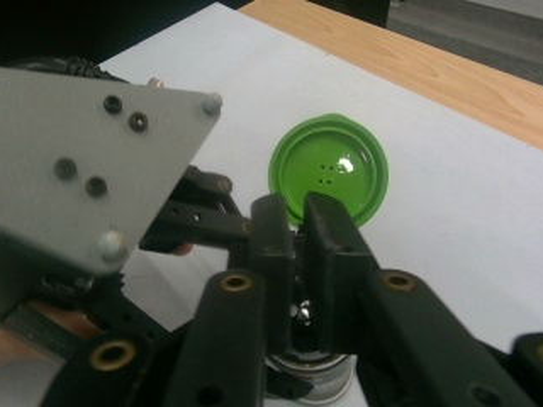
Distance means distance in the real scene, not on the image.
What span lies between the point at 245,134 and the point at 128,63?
0.623 ft

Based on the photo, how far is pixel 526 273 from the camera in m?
0.211

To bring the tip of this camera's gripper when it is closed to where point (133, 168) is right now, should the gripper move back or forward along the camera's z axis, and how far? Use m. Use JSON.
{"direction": "back", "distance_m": 0.044}

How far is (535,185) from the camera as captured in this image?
0.804 ft

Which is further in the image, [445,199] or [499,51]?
[499,51]

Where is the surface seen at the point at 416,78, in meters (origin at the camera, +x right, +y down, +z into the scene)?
(0.138, -0.119, 0.355)

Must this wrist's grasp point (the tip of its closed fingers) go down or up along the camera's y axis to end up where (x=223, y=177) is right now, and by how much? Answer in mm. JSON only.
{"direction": "up", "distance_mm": 19}

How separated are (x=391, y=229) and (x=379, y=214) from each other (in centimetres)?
1.4

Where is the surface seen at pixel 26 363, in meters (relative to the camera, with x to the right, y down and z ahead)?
(-0.147, 0.096, 0.215)

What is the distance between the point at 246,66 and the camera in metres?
0.370

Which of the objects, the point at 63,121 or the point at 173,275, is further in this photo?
the point at 173,275

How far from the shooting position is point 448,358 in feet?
0.201

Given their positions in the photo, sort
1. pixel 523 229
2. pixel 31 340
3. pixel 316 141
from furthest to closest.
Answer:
pixel 523 229
pixel 316 141
pixel 31 340

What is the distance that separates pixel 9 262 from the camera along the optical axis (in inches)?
3.52

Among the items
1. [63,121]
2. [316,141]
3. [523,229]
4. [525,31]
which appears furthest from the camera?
[525,31]

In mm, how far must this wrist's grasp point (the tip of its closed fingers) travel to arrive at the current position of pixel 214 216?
51

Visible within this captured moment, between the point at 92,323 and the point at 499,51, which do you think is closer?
the point at 92,323

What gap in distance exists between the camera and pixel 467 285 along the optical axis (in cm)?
21.2

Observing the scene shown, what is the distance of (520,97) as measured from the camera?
12.71 inches

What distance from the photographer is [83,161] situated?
0.063 metres

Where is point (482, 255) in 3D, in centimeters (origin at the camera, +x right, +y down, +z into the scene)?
(12.5, 3.1, 22.1)

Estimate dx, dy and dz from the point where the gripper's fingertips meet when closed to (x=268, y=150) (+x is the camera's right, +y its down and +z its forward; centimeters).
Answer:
(-0.8, -4.9, 18.4)

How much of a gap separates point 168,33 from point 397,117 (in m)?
0.291

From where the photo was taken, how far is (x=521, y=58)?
129.2 cm

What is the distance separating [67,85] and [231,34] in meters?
0.385

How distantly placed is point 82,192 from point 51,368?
0.667 ft

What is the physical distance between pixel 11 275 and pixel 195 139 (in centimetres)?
5.9
